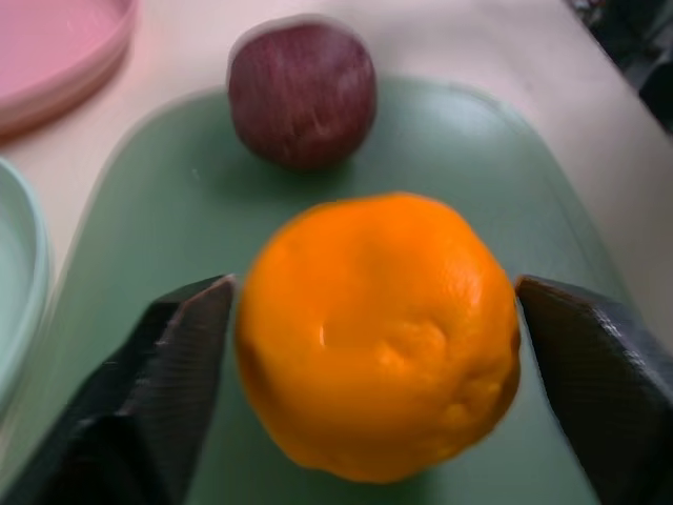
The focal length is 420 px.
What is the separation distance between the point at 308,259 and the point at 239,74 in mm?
104

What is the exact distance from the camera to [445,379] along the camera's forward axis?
0.235 ft

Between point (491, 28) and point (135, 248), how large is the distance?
248 millimetres

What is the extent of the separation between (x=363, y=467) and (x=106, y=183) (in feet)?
0.555

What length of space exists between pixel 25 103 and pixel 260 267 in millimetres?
191

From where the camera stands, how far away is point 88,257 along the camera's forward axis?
0.162m

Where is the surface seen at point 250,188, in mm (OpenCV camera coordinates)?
(-37, -28, 178)

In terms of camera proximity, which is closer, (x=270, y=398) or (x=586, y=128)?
(x=270, y=398)

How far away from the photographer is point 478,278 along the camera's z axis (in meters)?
0.080

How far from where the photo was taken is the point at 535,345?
9.1 centimetres

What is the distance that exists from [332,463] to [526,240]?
12.3 cm

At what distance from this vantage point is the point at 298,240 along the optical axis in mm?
92

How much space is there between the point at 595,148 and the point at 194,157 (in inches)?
7.53

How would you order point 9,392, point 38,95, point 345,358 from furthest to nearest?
point 38,95 > point 9,392 > point 345,358

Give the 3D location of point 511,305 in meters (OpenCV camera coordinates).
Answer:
(0.036, 0.010, 0.084)

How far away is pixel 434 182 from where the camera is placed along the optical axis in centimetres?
17.9

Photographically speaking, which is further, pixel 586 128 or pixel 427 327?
pixel 586 128

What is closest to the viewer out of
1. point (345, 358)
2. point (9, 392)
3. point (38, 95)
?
point (345, 358)

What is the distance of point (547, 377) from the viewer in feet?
0.283

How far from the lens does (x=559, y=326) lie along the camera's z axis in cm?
8.1

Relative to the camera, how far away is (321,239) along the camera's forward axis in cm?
9.1

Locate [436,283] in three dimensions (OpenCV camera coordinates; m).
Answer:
(0.019, 0.005, 0.078)

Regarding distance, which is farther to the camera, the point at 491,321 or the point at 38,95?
the point at 38,95
